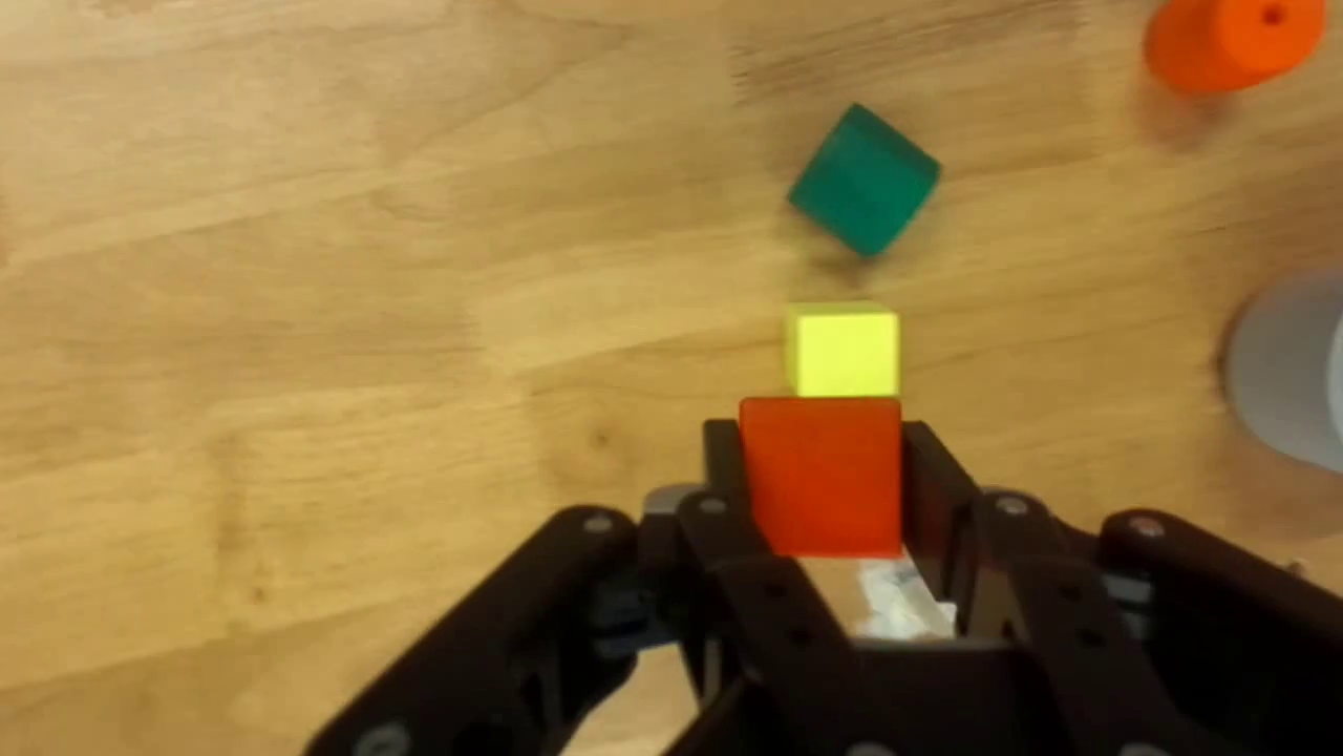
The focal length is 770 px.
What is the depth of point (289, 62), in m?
0.28
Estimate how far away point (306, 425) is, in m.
0.29
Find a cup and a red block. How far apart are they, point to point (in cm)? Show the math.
Cup: at (1280, 368), depth ≈ 26.5 cm
Red block: at (822, 478), depth ≈ 15.6 cm
Gap across the image ≈ 18.0 cm
Depth gap = 26.5 − 15.6 = 10.9 cm
Straight-line distance = √(gap across the image² + depth gap²) = √(18.0² + 10.9²) = 21.0 cm
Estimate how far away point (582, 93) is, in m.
0.28
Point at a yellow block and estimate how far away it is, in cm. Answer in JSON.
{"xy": [847, 352], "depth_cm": 26.5}
